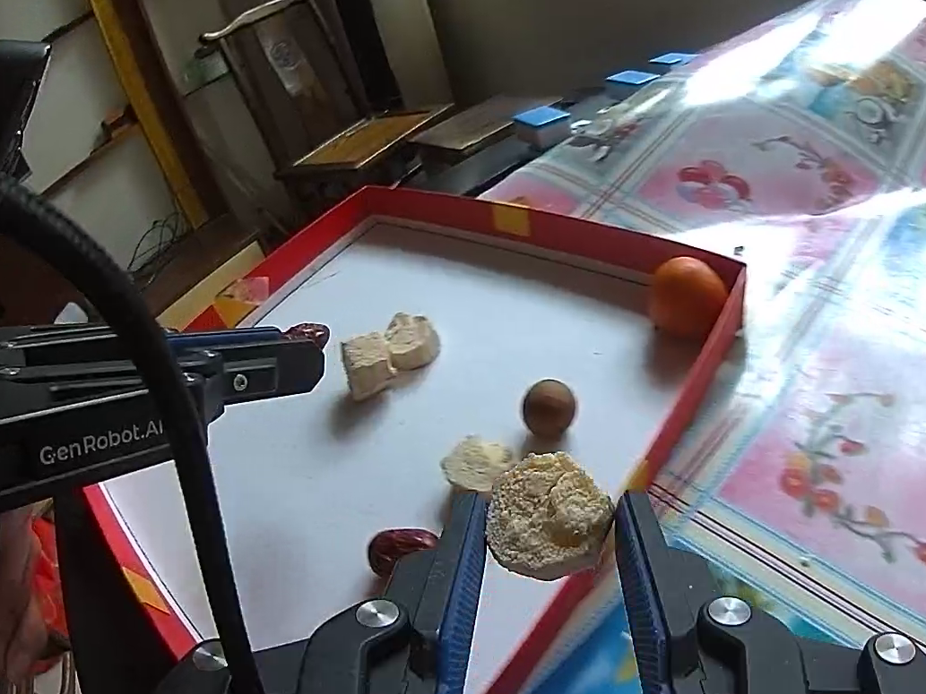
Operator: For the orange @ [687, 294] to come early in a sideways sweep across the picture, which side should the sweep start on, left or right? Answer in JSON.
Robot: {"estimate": "right"}
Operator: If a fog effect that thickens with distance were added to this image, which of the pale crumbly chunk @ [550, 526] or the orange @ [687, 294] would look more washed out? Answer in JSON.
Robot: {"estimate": "the orange"}
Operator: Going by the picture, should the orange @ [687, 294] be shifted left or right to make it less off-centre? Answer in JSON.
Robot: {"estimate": "left"}
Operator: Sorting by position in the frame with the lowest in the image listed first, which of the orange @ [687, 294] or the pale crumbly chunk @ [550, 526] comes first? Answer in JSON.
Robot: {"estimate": "the pale crumbly chunk"}
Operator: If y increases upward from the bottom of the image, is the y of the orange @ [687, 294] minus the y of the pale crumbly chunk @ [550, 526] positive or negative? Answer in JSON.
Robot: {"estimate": "positive"}
